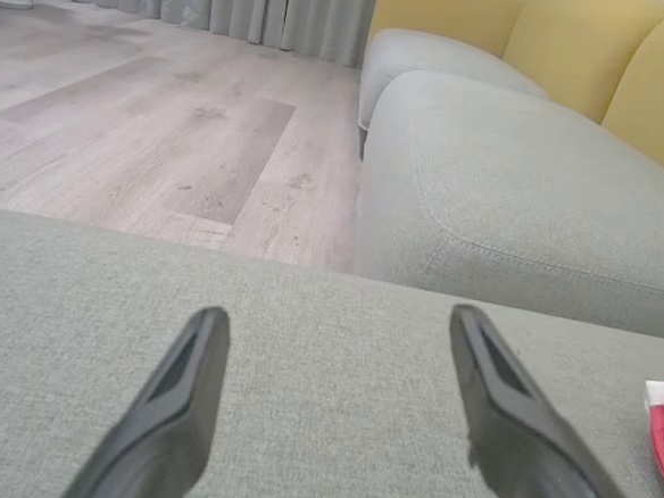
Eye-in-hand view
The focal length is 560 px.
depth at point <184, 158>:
1.506 m
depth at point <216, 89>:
2.261 m
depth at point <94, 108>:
1.717 m
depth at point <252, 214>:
1.297 m
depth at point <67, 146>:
1.410 m
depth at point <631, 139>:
1.342 m
